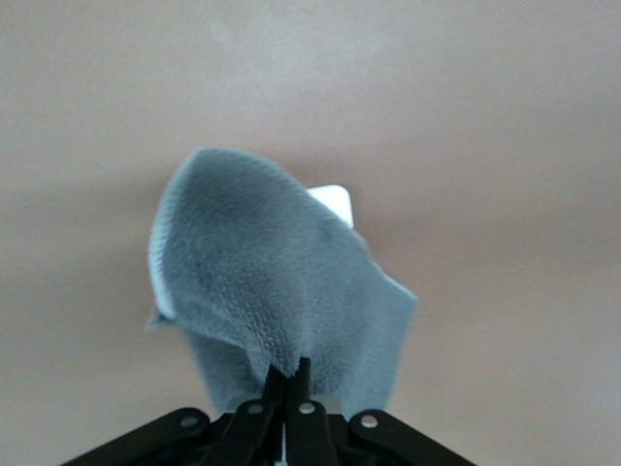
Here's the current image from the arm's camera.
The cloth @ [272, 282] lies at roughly 149 mm from the camera.
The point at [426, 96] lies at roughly 274 mm from the camera.
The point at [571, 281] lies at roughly 344 mm from the camera.
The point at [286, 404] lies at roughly 121 mm from the camera.
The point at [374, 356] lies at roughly 210 mm from the camera.
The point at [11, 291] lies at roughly 273 mm from the camera.
